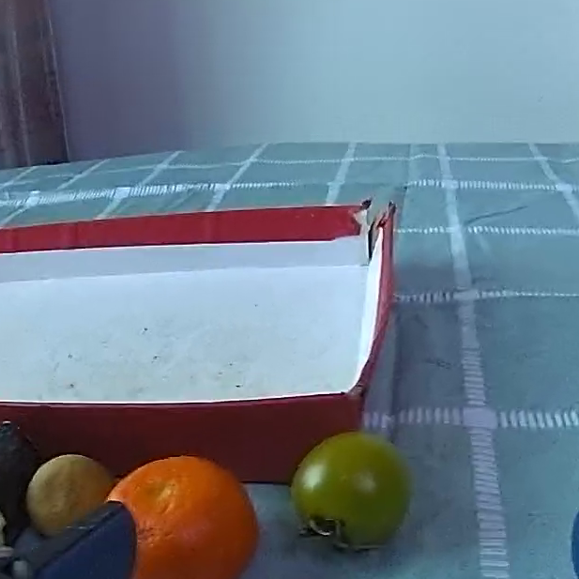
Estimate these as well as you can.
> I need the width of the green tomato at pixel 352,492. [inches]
Looks like 1.4 inches.
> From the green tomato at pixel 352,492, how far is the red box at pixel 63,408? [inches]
It's about 4.0 inches.
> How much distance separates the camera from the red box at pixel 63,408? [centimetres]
About 21.7 centimetres from the camera.
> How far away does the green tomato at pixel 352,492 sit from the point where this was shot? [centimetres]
19.5 centimetres.
